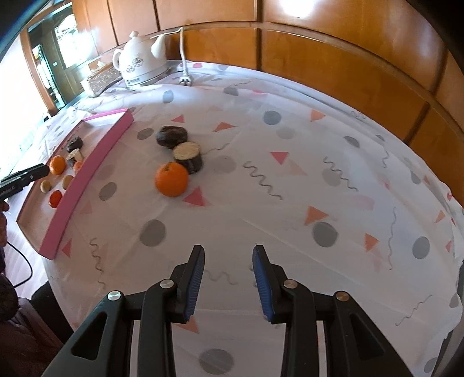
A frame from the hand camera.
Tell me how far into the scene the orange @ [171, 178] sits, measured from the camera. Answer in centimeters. 18.0 cm
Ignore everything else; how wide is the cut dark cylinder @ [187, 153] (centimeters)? 3.1 cm
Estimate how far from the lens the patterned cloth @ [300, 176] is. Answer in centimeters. 21.6 cm
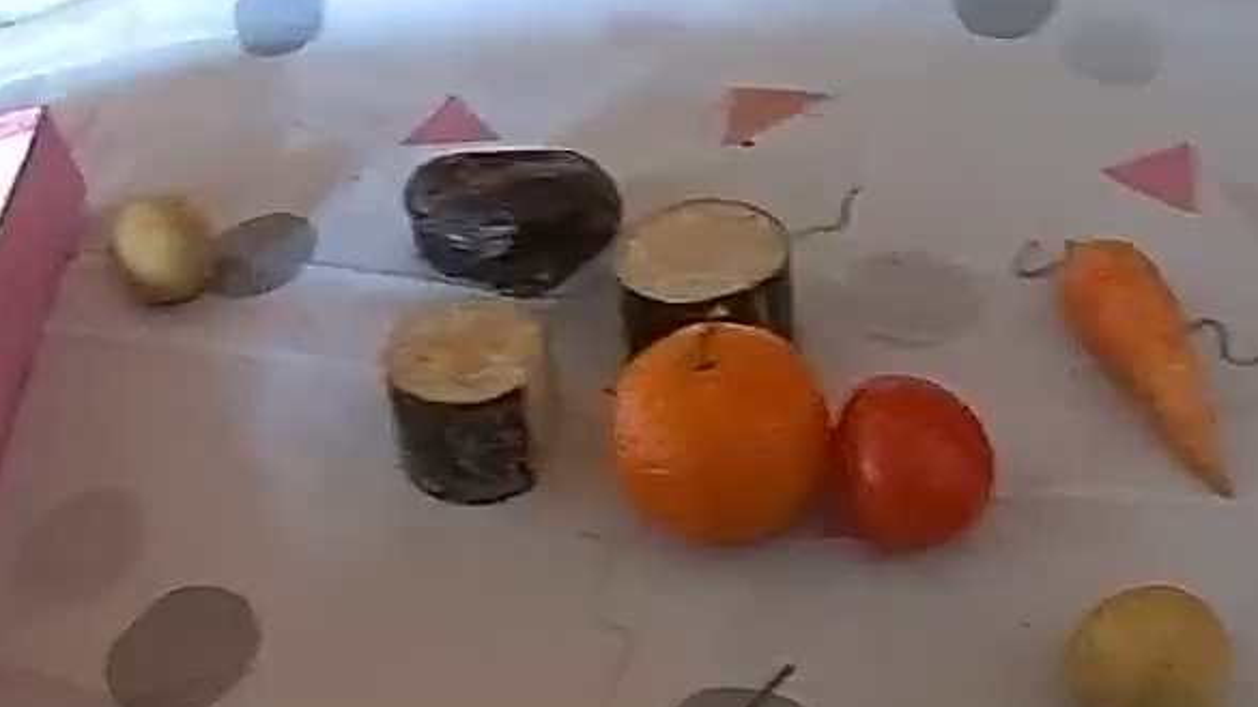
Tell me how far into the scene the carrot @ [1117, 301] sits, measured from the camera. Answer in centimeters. 25.9 cm
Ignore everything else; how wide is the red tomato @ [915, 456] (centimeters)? 2.8 cm
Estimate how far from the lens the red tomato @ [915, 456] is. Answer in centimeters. 22.3 cm
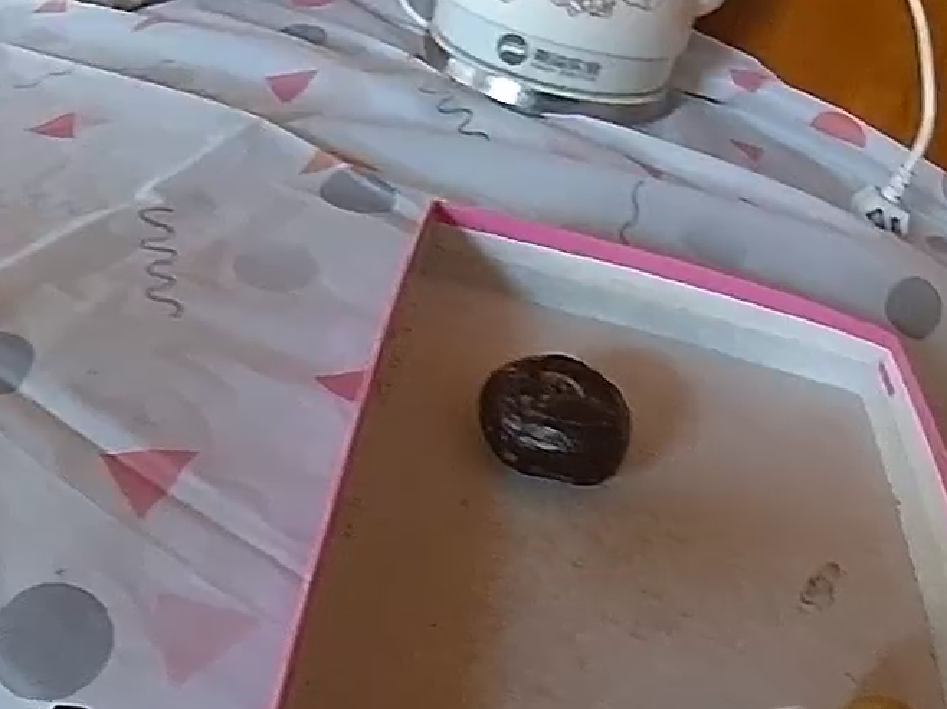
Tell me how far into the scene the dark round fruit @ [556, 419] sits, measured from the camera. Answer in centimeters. 24.2 cm
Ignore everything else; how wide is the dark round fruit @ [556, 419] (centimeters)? 4.4 cm
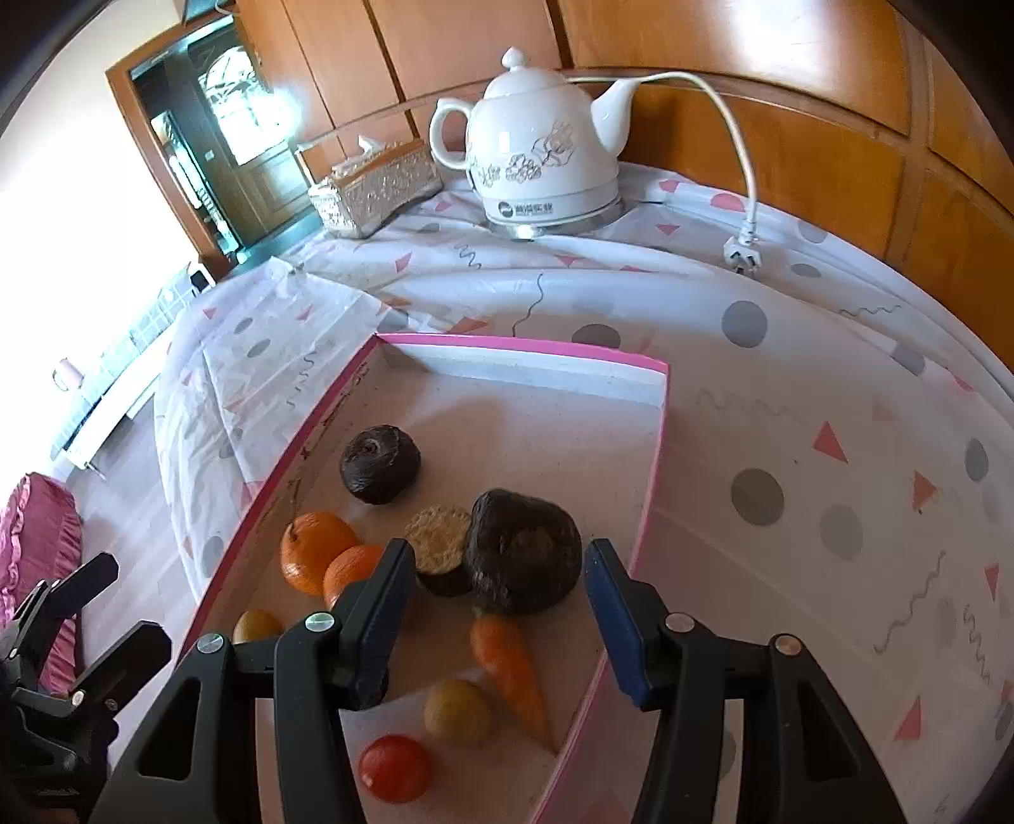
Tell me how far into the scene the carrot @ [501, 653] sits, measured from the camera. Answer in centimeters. 12.6 cm
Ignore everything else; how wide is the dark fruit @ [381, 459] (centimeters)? 4.2 cm
